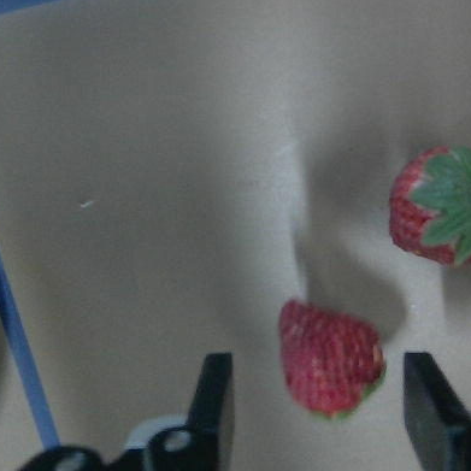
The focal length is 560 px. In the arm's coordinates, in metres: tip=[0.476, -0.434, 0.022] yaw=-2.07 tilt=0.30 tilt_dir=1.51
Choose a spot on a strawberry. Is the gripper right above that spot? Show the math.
Strawberry: at (454, 199)
Where the gripper would land: (317, 385)
Offset right in the picture: about 0.034 m
Offset up in the picture: about 0.058 m
Picture right, in the arm's axes = (cos(yaw), sin(yaw)) = (cos(-2.07), sin(-2.07)) = (-0.479, -0.878)
Picture up, in the arm's axes = (-sin(yaw), cos(yaw)) = (0.878, -0.479)
Move = offset right * picture right + offset up * picture up = 0.034 * (-0.479, -0.878) + 0.058 * (0.878, -0.479) = (0.035, -0.058) m
New position = tip + move = (0.476, -0.434) + (0.035, -0.058) = (0.511, -0.492) m
Length of the move = sqrt(0.035^2 + (-0.058)^2) = 0.068 m
Lined up (within 0.02 m)? 0.068 >= 0.02, so no
